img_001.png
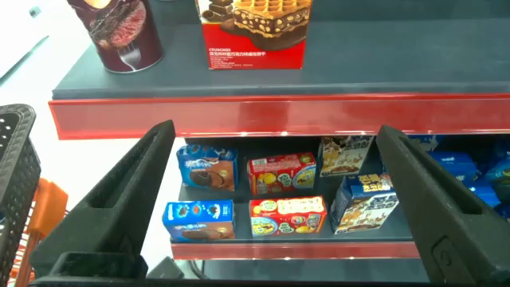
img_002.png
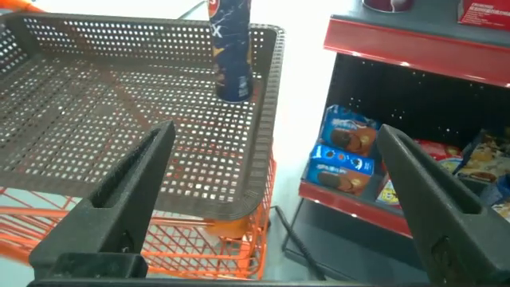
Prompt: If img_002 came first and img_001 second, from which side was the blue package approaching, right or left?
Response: right

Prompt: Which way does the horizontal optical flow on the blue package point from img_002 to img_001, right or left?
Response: left

